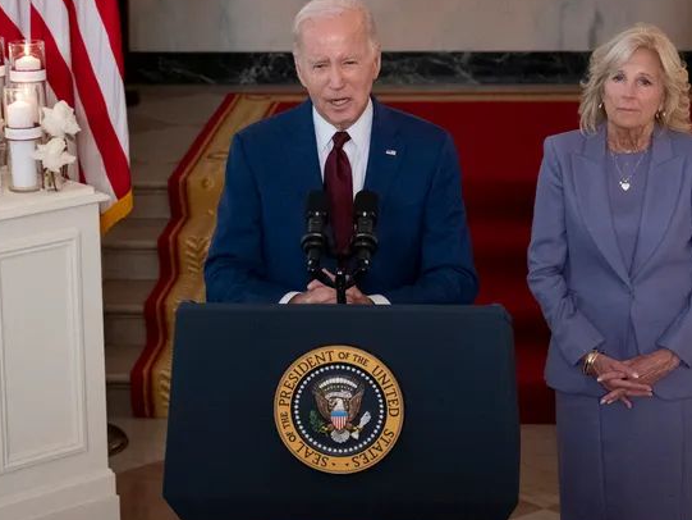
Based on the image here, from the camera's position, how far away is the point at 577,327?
14.1ft

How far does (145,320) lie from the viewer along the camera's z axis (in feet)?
24.0

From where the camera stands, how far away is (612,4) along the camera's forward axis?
9.71 meters

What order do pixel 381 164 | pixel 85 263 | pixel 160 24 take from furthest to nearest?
pixel 160 24, pixel 85 263, pixel 381 164

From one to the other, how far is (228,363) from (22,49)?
2.78m

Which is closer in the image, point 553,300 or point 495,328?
point 495,328

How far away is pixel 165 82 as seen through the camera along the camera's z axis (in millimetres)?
10149

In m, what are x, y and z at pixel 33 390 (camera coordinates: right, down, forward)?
(-1.02, 0.43, 5.47)

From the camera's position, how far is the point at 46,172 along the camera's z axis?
17.8ft

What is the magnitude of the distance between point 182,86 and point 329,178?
21.4 ft

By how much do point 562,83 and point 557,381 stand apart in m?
5.68

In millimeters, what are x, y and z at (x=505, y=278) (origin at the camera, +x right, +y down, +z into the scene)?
(713, 83, 7383)

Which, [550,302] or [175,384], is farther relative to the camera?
[550,302]

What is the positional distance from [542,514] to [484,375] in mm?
2940

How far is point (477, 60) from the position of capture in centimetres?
987

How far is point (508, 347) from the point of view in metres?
3.08

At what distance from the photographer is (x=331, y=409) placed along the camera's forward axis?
298 cm

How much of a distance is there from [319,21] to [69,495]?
258 centimetres

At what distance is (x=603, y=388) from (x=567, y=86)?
222 inches

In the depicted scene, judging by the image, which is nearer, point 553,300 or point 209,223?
point 553,300

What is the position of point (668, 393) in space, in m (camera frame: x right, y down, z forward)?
(0.84, 0.35, 4.29)

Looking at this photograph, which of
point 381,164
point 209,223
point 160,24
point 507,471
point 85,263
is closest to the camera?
point 507,471

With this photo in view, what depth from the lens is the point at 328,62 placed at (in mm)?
3619
